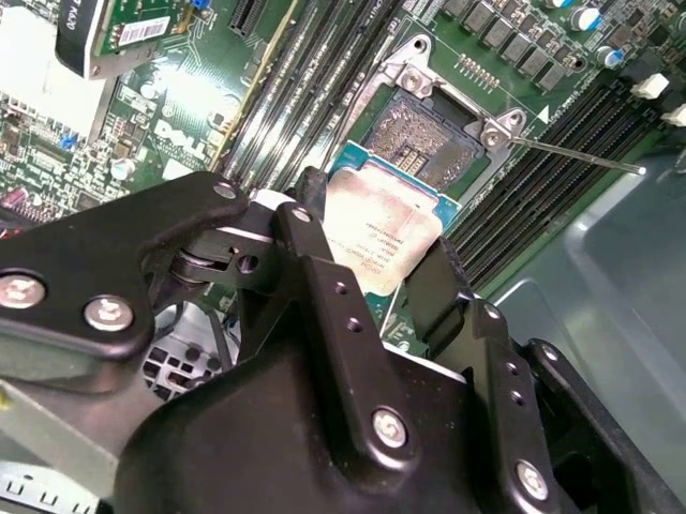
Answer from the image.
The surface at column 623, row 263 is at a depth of 7.4 inches.
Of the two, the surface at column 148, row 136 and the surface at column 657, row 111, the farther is the surface at column 148, row 136.
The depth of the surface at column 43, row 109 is 7.8 inches.
